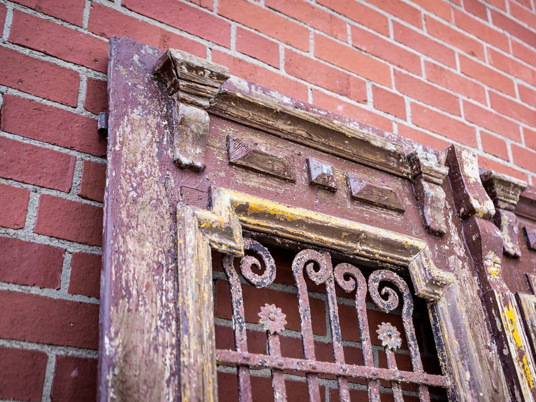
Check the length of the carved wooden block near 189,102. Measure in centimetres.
19.5 centimetres
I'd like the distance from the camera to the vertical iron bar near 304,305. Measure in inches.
52.6 inches
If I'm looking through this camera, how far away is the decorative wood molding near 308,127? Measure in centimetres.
150.2 centimetres
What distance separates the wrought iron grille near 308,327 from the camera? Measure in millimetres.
1318 millimetres
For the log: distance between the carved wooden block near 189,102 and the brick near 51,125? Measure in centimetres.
23.0 centimetres
